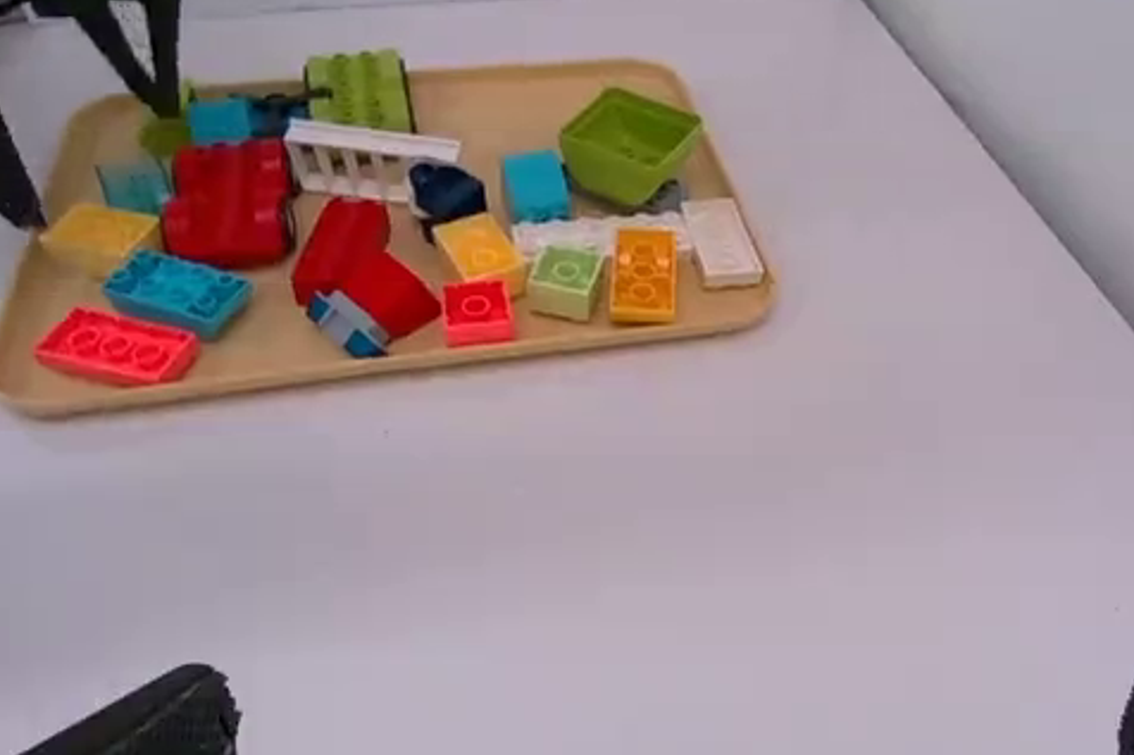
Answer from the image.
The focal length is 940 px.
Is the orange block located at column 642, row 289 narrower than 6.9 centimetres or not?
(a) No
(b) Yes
b
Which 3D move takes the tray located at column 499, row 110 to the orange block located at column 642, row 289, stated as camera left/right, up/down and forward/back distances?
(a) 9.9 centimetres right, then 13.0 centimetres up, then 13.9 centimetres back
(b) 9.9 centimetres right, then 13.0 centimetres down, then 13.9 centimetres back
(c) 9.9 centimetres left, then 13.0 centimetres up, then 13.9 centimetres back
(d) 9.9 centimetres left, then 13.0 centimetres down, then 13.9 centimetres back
b
